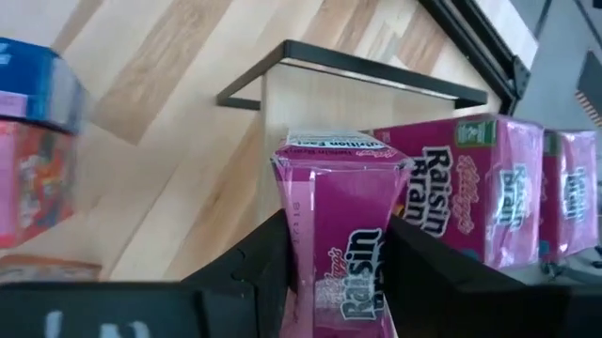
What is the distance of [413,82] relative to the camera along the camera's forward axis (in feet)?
0.73

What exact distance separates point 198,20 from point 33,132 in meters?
0.20

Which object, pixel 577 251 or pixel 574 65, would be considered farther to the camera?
pixel 574 65

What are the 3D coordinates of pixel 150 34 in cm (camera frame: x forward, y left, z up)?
(29.7, 15.0, 13.5)

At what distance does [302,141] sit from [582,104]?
129.21 inches

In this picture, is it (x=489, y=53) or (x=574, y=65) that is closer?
(x=489, y=53)

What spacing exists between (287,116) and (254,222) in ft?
0.61

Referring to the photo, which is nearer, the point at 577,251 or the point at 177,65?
the point at 577,251

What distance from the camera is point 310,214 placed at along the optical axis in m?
0.09

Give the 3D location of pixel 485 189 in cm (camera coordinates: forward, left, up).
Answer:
(13.0, -7.9, -0.8)

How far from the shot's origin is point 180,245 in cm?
31.6

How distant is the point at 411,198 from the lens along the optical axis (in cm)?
16.1

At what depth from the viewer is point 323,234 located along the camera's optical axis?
0.09m

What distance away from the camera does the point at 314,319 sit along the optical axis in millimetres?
89

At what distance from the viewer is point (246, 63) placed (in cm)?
34.4

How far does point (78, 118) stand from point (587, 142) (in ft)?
1.20

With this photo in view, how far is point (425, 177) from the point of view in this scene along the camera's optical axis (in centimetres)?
15.5

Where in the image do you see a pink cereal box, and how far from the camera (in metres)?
[337,221], 0.085 metres
